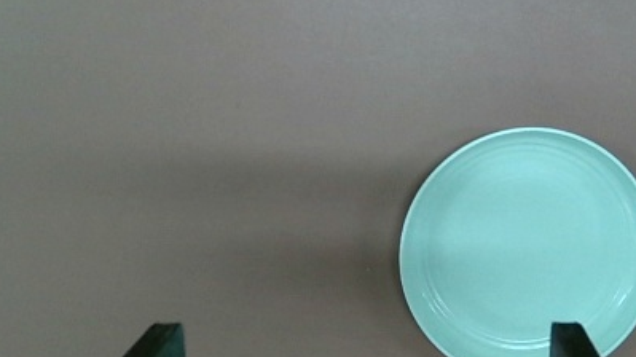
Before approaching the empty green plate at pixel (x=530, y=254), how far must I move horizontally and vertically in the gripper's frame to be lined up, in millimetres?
106 right and 85 down

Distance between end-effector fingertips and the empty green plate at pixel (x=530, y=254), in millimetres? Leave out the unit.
344

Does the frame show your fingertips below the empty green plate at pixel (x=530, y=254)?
yes

